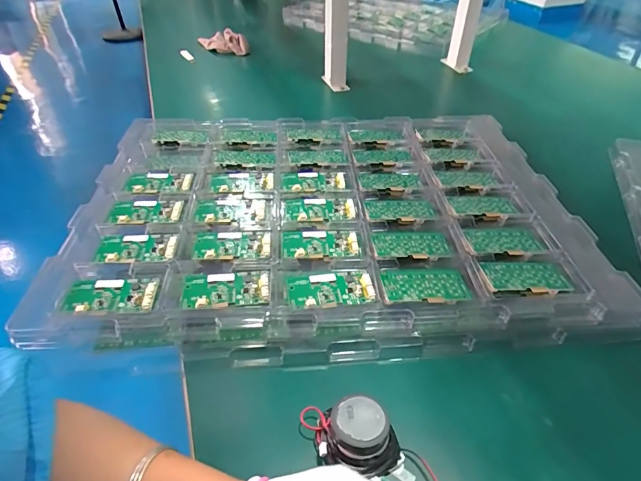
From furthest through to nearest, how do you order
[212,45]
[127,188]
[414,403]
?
[212,45]
[127,188]
[414,403]

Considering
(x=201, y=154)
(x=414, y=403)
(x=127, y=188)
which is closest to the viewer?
(x=414, y=403)

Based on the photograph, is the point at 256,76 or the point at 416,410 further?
the point at 256,76

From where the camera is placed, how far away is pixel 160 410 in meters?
0.39

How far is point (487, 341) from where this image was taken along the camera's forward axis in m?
0.42

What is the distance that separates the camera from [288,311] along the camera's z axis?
0.42 m

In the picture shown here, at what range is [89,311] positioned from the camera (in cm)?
40.8

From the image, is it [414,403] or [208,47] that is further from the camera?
[208,47]

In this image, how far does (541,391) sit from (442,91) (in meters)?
0.86

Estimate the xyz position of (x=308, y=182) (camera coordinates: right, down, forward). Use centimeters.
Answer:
(-1.8, -8.8, 60.0)

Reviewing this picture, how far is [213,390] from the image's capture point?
0.40 metres

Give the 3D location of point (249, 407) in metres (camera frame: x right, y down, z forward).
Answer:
(-0.071, 0.168, 0.397)

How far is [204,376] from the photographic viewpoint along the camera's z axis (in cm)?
39.9

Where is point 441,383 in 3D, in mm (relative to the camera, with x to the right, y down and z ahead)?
(123, 145, 405)

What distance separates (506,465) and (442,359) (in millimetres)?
105

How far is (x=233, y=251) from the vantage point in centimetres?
48.6

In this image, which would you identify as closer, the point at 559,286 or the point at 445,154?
the point at 559,286

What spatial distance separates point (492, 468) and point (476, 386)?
0.07 metres

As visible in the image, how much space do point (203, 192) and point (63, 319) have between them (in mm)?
247

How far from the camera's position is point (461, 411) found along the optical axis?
1.282 feet

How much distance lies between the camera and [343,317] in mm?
421

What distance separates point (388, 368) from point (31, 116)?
2.66 m

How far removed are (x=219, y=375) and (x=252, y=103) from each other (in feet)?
3.72
